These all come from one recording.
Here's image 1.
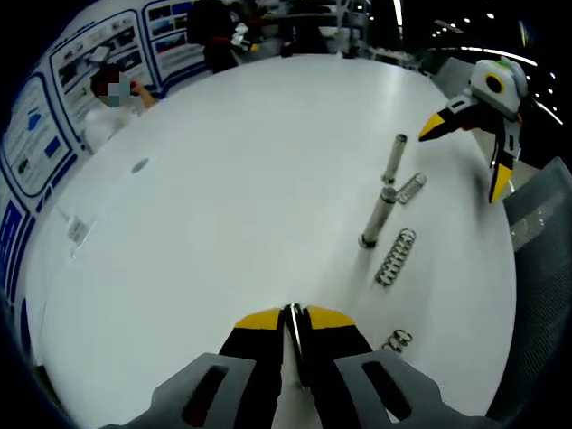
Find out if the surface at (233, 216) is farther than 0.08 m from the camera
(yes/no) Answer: Yes
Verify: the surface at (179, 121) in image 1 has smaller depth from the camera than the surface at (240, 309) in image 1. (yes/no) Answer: No
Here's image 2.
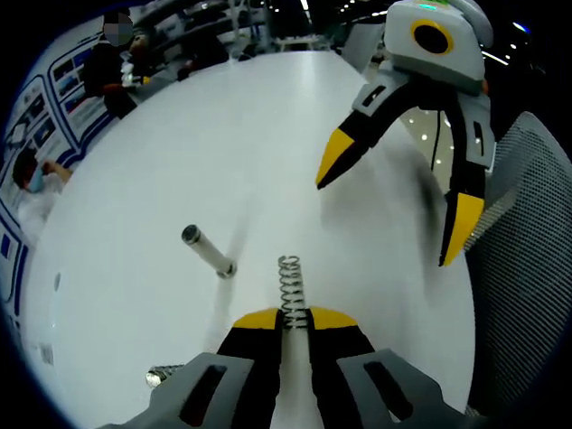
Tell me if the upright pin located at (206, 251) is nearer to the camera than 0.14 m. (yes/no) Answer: Yes
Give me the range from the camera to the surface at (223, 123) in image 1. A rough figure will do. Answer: Around 0.32 m
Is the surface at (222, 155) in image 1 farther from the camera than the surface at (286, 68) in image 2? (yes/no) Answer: No
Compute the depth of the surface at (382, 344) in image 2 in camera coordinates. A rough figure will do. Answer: Around 0.10 m
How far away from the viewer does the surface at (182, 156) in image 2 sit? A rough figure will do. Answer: Around 0.25 m
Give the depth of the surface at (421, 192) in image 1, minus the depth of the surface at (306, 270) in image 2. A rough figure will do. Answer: 0.04 m
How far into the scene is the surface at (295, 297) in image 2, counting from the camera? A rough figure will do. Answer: Around 0.13 m
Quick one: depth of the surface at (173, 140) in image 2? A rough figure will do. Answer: Around 0.30 m
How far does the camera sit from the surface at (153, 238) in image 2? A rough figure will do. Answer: Around 0.17 m
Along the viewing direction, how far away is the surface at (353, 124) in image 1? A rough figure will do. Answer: Around 0.27 m
